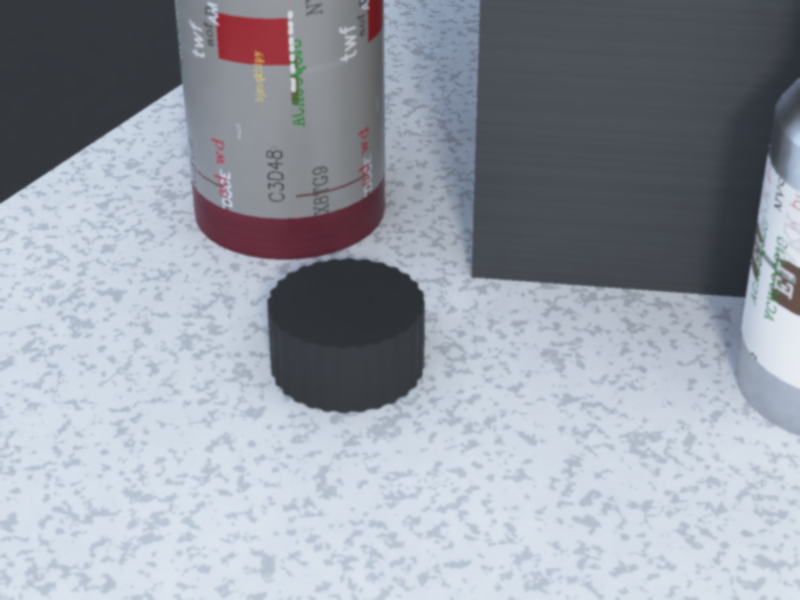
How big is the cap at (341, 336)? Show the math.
True size ≈ 4.1 cm
Endpoints: (269, 336), (424, 336)
Size in the image = 424 − 269 = 155 px
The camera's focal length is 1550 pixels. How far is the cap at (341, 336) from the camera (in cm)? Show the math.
Depth = focal length × true size ÷ size in the image = 1550 × 4.1 ÷ 155 = 41.0 cm
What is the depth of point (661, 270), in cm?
45.4
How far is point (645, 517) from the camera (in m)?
0.38
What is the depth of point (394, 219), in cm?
49.2
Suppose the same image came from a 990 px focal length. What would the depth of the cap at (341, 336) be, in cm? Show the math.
Depth = focal length × true size ÷ size in the image = 990 × 4.1 ÷ 155 = 26.2 cm
